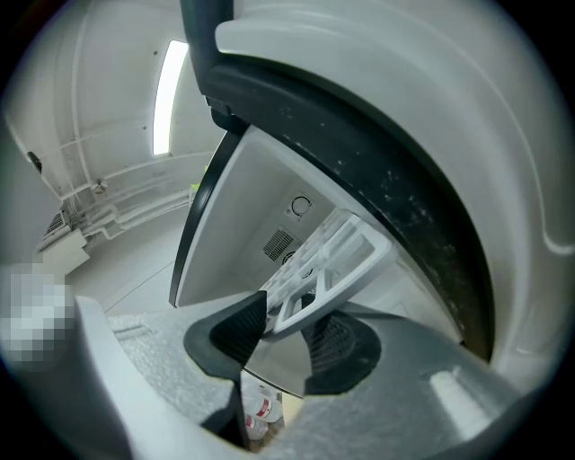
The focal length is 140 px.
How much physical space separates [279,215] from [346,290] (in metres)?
0.281

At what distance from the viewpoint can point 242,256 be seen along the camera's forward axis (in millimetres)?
398

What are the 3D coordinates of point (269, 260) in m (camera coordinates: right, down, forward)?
(-0.049, 0.090, 0.381)

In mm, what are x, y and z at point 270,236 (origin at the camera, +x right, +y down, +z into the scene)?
(-42, 21, 350)

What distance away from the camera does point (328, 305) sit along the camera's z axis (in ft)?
0.215

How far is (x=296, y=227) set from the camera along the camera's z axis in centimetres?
33.8

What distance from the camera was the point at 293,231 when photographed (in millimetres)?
341

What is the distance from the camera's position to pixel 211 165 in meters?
0.126

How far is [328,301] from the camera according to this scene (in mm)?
65

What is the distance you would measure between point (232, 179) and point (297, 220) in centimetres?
22.2

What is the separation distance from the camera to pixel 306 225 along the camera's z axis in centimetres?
33.3

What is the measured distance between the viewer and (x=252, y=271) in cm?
39.7

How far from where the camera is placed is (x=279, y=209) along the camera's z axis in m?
0.326

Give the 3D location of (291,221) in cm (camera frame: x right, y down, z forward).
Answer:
(1.1, -1.8, 33.5)
